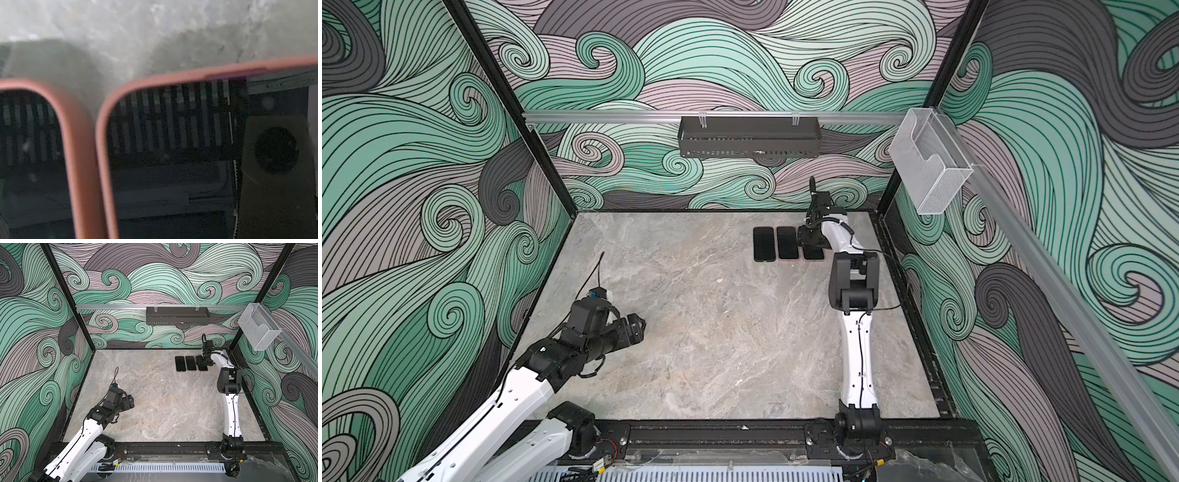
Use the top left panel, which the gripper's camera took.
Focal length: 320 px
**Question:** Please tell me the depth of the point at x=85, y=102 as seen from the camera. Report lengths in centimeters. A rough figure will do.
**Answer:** About 11 centimeters.

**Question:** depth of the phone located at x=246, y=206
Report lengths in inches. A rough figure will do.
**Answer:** About 3 inches.

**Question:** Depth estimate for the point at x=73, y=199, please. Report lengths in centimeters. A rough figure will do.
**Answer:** About 10 centimeters.

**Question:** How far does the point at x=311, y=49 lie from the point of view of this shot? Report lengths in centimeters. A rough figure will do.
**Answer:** About 9 centimeters.

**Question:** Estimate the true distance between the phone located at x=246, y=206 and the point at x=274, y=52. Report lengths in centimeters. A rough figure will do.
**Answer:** About 4 centimeters.

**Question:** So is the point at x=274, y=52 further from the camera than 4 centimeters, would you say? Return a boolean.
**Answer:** True

